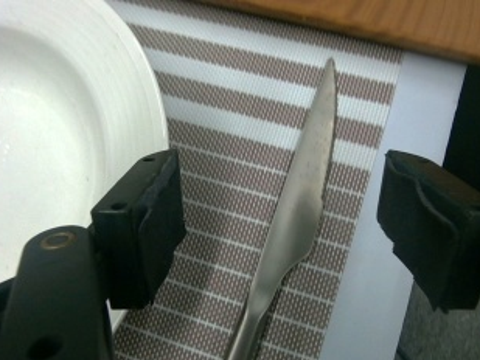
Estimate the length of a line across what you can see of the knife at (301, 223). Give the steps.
Real size ≈ 2.1 cm
Edges: (274, 214), (316, 229)
Size in the image = √((316 - 274)² + (229 - 214)²) = 45 px
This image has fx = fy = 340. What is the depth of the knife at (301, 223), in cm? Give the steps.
Distance from the camera = focal length × real size / size in the image = 340 × 2.1 / 45 = 15.9 cm
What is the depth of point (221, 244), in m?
0.161
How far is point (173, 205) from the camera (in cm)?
9.5
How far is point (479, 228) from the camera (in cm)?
7.2
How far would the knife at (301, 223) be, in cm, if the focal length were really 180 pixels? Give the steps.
Distance from the camera = focal length × real size / size in the image = 180 × 2.1 / 45 = 8.4 cm
